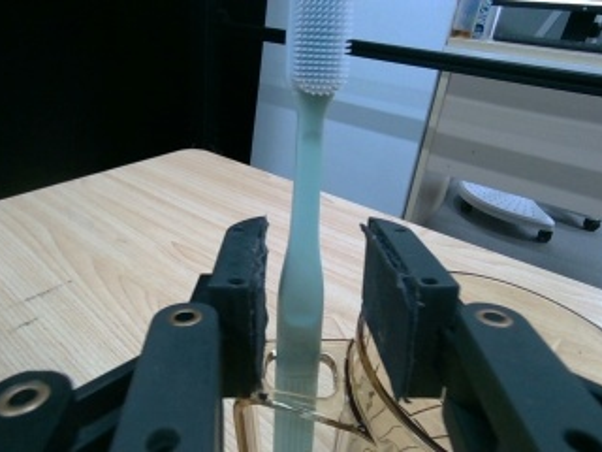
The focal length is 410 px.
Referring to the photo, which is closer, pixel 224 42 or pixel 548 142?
pixel 548 142

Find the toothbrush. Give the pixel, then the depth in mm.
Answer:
(303, 234), 86 mm

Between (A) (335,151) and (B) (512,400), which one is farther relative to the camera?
(A) (335,151)

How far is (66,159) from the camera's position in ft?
4.212

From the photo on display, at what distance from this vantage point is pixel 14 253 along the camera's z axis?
278 mm

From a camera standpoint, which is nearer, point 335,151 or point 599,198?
point 599,198

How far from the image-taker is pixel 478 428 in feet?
0.222

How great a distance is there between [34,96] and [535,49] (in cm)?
143.3

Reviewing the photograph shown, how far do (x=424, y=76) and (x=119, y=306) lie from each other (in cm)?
128.6

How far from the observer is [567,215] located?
206.5 cm

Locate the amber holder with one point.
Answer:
(533, 311)

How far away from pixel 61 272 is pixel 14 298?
3.4 centimetres

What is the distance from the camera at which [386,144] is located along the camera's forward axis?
4.759ft

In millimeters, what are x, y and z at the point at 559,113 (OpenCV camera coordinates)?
(732, -318, 1189)

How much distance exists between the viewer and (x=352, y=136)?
1496mm

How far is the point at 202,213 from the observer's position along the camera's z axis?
1.208 feet

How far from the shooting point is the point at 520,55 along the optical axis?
1075 mm

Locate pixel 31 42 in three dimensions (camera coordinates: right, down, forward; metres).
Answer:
(-0.743, -0.506, 1.080)

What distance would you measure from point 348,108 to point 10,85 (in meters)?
1.046
